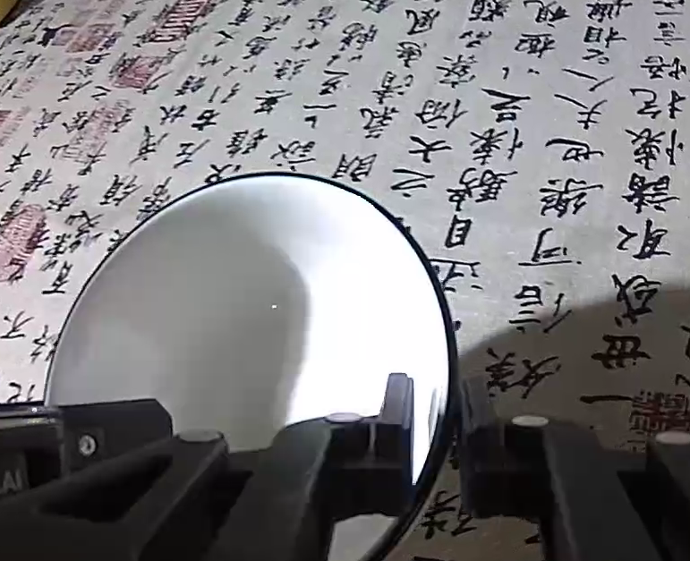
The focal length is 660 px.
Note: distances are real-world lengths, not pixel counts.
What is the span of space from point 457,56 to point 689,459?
1.044ft

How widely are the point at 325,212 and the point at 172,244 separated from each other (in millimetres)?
46

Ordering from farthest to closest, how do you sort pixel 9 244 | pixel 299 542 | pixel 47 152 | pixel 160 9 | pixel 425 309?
pixel 160 9, pixel 47 152, pixel 9 244, pixel 425 309, pixel 299 542

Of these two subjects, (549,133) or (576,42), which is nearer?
(549,133)

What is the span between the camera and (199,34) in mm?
442

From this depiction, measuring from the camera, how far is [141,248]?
179mm

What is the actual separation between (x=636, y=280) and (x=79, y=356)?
0.208m

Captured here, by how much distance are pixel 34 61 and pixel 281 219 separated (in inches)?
17.35

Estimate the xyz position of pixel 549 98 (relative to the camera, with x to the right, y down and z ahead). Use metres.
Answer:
(0.104, -0.093, 0.321)

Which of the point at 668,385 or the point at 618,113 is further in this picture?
the point at 618,113

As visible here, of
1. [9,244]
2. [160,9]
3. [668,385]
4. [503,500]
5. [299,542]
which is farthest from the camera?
[160,9]

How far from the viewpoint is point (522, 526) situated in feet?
0.705

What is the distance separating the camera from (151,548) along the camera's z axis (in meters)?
0.065

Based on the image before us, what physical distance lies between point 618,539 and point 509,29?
35.0 centimetres

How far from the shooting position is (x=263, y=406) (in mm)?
194

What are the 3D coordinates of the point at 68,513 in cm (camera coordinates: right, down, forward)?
(-3.4, 2.8, 7.3)

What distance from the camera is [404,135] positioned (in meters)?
0.332

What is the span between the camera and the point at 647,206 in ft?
0.886

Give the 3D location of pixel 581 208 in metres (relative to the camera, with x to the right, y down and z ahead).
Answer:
(0.104, -0.031, 0.279)

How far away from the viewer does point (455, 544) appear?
0.218 metres

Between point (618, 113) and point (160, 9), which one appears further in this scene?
point (160, 9)

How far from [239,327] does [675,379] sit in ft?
0.521

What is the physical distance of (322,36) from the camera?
0.401 metres
